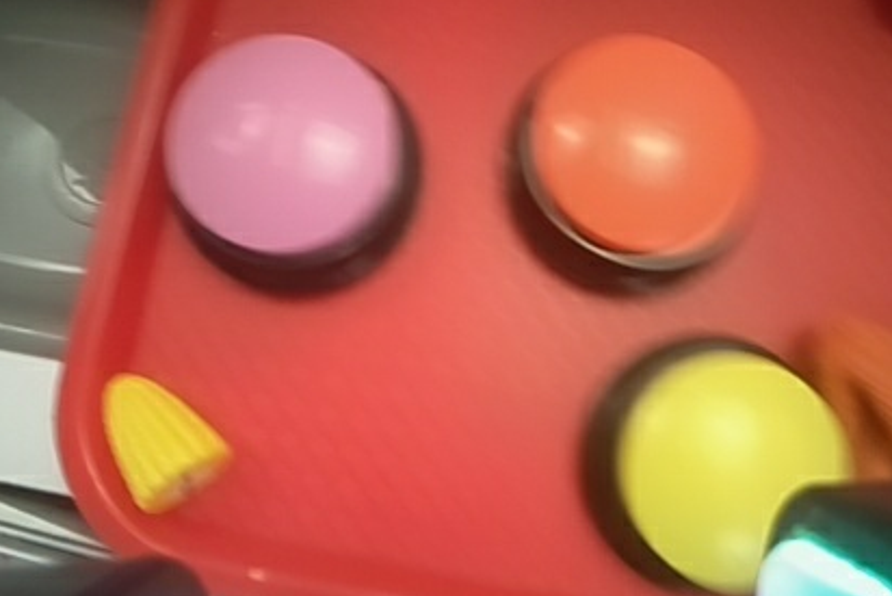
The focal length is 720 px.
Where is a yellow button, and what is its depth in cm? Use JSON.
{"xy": [728, 464], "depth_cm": 22.2}
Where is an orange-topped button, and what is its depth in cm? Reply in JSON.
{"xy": [641, 148], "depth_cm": 23.1}
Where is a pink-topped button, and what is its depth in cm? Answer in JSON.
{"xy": [282, 148], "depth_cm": 22.1}
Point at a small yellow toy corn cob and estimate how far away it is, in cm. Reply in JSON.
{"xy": [159, 441], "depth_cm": 22.0}
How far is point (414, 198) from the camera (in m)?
0.244
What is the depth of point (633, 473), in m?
0.227
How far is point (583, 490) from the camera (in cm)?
24.9
